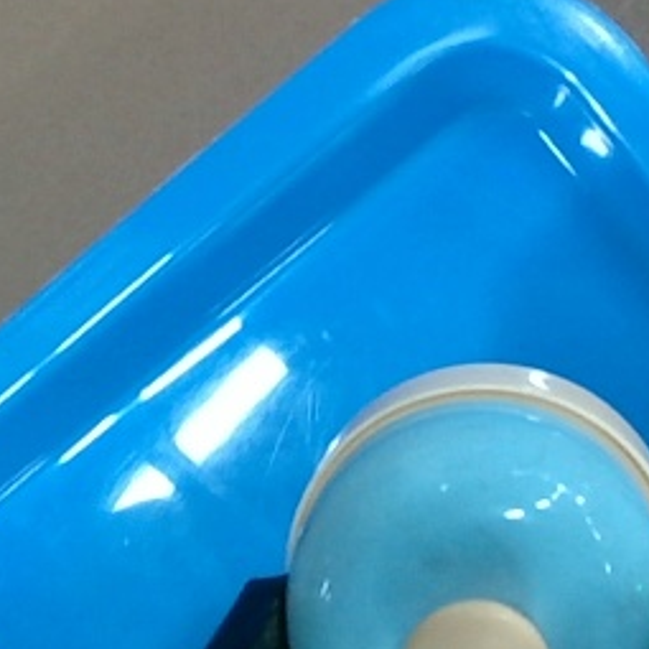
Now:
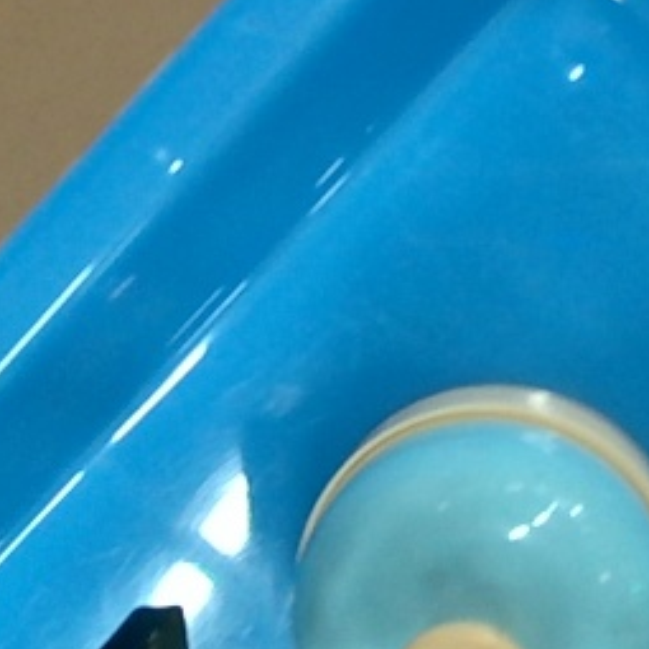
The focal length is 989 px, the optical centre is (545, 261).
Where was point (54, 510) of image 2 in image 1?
[84, 445]
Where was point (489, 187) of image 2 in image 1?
[427, 252]
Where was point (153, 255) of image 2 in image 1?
[177, 286]
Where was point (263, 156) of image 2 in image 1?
[261, 225]
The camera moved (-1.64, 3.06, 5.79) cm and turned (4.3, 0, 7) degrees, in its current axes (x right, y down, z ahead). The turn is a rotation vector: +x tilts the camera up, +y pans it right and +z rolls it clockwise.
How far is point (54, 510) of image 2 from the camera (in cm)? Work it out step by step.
Same point in image 1: (84, 445)
Lens distortion: small
Corrected for the turn = (84, 445) rotated by (-4.3, 0, -7) degrees = (106, 579)
Shift in y = 579 - 510 = 69 px
Pixels from centre = 579 - 261 = 318 px
Depth = (focal length × move down - pixels from centre × move ahead) / shift = (989 × 3.06 - 318 × 5.79) / 69 = (3026.34 - 1841.22) / 69 = 1185.12 / 69 = 17.2 cm
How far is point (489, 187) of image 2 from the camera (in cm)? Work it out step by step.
Same point in image 1: (427, 252)
Lens distortion: small
Corrected for the turn = (427, 252) rotated by (-4.3, 0, -7) degrees = (431, 341)
Shift in y = 341 - 187 = 154 px
Pixels from centre = 341 - 261 = 80 px
Depth = (focal length × move down - pixels from centre × move ahead) / shift = (989 × 3.06 - 80 × 5.79) / 154 = (3026.34 - 463.2) / 154 = 2563.14 / 154 = 16.6 cm
